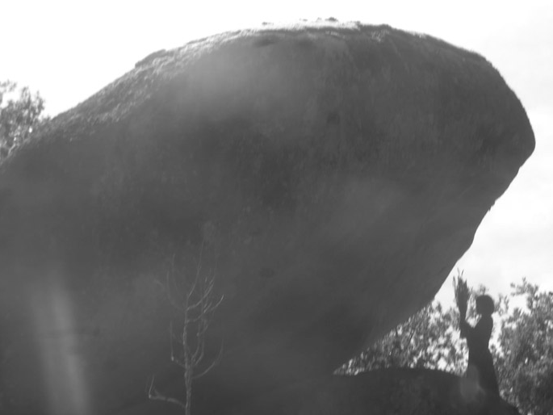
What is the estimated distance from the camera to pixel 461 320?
54.0ft

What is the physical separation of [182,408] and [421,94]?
19.5ft

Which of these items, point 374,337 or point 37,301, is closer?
point 37,301

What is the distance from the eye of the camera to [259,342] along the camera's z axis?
15.6m

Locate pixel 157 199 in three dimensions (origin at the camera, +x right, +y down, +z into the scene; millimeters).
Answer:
(-1554, -101, 13603)

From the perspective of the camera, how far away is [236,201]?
13.7 metres

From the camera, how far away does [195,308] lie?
1393 cm

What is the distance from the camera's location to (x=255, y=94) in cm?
1380

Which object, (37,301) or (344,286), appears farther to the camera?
(344,286)

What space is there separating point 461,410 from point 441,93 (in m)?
4.54

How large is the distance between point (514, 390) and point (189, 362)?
12168 millimetres

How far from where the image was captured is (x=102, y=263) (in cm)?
1359

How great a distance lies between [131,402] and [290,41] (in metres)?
5.56

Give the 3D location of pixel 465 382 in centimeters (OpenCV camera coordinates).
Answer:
(278, 258, 1553)

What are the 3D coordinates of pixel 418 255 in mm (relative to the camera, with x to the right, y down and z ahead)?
(2259, 766, 16748)

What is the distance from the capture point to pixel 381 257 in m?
16.0

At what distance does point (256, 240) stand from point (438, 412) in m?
3.77

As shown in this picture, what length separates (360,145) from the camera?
46.4 ft

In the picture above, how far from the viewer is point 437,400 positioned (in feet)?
49.6

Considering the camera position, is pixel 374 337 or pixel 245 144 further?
pixel 374 337

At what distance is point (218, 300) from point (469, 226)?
500cm
